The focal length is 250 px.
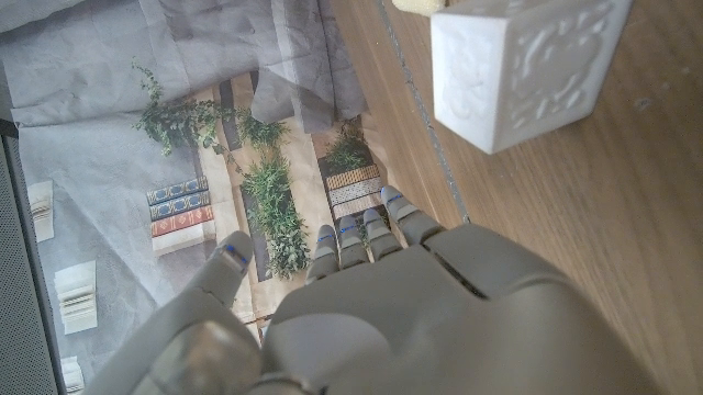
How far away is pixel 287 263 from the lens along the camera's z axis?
0.546 metres

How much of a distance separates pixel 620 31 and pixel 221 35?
759 millimetres

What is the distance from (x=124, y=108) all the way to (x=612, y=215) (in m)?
0.904

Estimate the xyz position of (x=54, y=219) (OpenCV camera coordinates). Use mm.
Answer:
(-682, 36, 576)

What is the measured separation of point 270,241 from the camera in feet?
1.828

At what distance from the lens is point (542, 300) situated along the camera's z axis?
2.09 inches

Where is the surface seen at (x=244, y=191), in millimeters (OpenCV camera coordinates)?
(-234, -25, 567)

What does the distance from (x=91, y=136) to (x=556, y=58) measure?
866 millimetres

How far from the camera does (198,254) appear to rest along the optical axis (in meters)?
0.547

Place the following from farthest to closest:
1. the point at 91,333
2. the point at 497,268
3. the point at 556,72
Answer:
the point at 91,333, the point at 556,72, the point at 497,268

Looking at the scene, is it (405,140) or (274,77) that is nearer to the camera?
(405,140)

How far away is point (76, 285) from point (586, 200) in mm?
856

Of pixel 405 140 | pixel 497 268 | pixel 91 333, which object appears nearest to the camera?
pixel 497 268

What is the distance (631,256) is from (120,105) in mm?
928

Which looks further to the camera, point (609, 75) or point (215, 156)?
point (215, 156)

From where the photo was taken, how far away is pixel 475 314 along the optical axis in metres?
0.056

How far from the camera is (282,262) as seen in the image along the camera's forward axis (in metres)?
0.547

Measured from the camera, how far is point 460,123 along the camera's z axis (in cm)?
13.4

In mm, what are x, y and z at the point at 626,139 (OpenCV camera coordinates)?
(126, -26, 111)

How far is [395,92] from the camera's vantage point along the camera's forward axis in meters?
0.376

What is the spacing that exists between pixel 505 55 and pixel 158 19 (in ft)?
2.783

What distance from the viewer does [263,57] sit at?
2.068 ft
